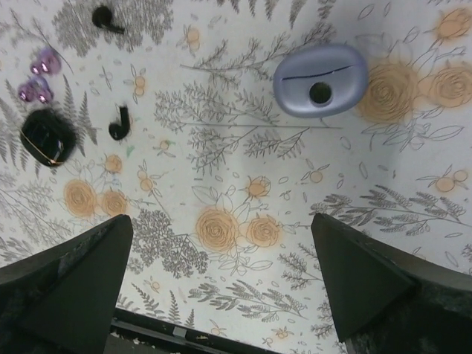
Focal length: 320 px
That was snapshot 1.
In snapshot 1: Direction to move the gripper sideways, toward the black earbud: left.
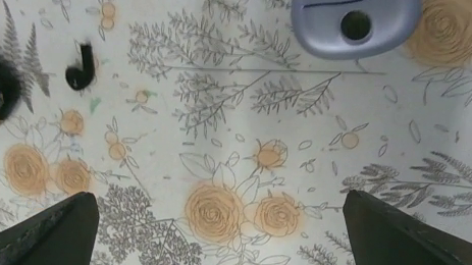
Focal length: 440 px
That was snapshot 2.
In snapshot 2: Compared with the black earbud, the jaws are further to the right in the image.
